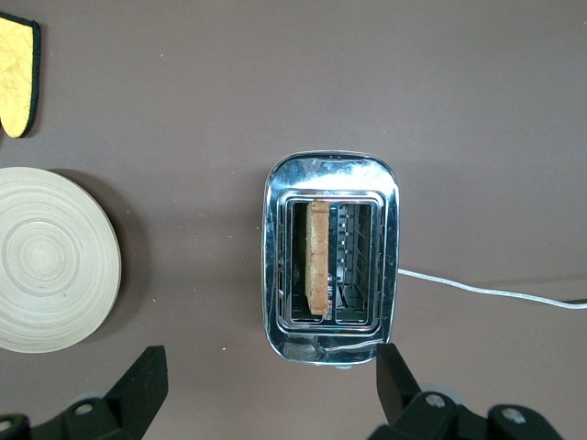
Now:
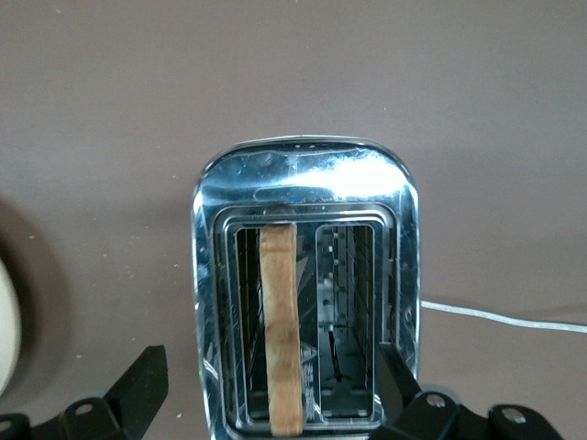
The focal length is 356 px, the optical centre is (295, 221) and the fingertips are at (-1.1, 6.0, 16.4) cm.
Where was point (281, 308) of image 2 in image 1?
[320, 243]
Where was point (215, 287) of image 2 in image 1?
[277, 237]
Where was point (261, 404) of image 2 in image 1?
[298, 315]
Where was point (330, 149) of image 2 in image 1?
[349, 159]
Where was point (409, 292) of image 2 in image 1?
[392, 245]
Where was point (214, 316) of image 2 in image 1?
[275, 254]
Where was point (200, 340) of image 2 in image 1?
[266, 268]
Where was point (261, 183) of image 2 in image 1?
[309, 177]
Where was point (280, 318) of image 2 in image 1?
[319, 248]
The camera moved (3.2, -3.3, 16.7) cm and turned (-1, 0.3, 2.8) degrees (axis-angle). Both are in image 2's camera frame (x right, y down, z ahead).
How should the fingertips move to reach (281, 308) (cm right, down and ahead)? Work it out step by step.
In image 1: (320, 243)
Lens distortion: small
With the camera's turn undone = (320, 243) rotated by (1, -0.3, -2.8) degrees = (319, 236)
Disparity in y = 236 − 308 = -72 px
Pixels from centre = 236 − 221 = 15 px
Depth = (focal length × move down − pixels from centre × move ahead) / disparity = (356 × (-3.3) − 15 × 16.7) / (-72) = (-1174.8 − 250.5) / (-72) = -1425.3 / (-72) = 19.8 cm
Right of the camera = (x − centre x) × depth / focal length = (281 − 295) × 19.8 / 356 = -0.8 cm
Down from the camera = (y − centre y) × depth / focal length = (308 − 221) × 19.8 / 356 = 4.8 cm
From the fingertips = (right, down, depth) − fingertips = (-0.8, 4.8, 19.8) − (-1.1, 6.0, 16.4) = (0.3, -1.2, 3.4) cm
Between the fingers? no
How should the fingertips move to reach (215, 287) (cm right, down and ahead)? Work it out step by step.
In image 1: (277, 237)
Lens distortion: small
With the camera's turn undone = (277, 237) rotated by (1, -0.3, -2.8) degrees = (276, 232)
Disparity in x = 276 − 215 = 61 px
Pixels from centre = 276 − 295 = -19 px
Depth = (focal length × move right − pixels from centre × move ahead) / disparity = (356 × 3.2 − (-19) × 16.7) / 61 = (1139.2 − (-317.3)) / 61 = 1456.5 / 61 = 23.9 cm
Right of the camera = (x − centre x) × depth / focal length = (215 − 295) × 23.9 / 356 = -5.4 cm
Down from the camera = (y − centre y) × depth / focal length = (287 − 221) × 23.9 / 356 = 4.4 cm
From the fingertips = (right, down, depth) − fingertips = (-5.4, 4.4, 23.9) − (-1.1, 6.0, 16.4) = (-4.3, -1.6, 7.5) cm
Between the fingers? no
